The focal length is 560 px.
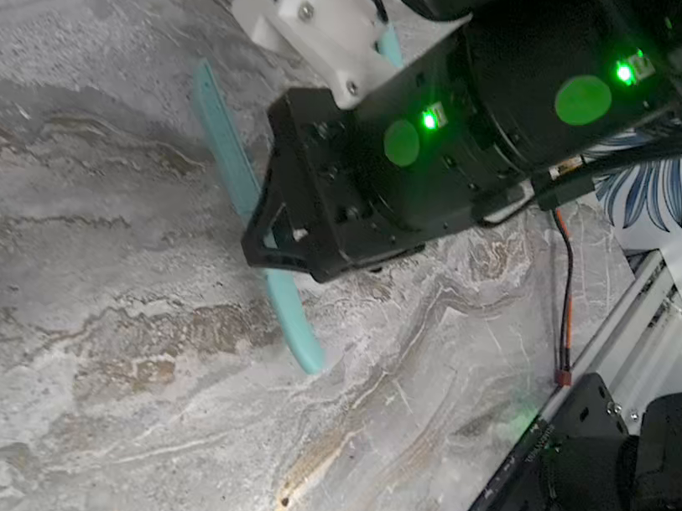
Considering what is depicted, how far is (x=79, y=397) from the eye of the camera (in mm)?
259

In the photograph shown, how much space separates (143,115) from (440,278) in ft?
0.740

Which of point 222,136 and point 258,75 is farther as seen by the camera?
point 258,75

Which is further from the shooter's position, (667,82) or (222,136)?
(222,136)

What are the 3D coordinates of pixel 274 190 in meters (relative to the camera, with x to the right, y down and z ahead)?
(-0.030, -0.026, 0.252)

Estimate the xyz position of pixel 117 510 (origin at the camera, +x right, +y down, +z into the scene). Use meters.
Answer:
(-0.105, 0.113, 0.254)

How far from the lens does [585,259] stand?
1.777 ft

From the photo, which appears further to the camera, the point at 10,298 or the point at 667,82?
the point at 10,298

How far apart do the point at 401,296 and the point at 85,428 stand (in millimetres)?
216

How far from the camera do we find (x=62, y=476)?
0.806 feet

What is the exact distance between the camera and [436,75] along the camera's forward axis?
210 mm

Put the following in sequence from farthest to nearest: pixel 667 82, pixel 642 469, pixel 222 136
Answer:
1. pixel 642 469
2. pixel 222 136
3. pixel 667 82

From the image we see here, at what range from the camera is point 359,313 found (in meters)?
0.366

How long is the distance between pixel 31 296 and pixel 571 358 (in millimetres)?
420

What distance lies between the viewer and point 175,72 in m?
0.335

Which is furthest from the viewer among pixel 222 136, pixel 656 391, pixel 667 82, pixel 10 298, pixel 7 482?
pixel 656 391

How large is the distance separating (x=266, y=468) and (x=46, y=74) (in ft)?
0.729

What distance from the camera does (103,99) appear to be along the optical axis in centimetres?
30.6

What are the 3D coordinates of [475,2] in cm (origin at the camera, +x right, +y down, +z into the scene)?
(3.9, -6.8, 17.3)

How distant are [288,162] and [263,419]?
0.141m

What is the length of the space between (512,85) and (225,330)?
19.4 cm

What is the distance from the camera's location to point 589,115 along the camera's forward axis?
0.585 feet

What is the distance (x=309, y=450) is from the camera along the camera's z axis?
0.320 m
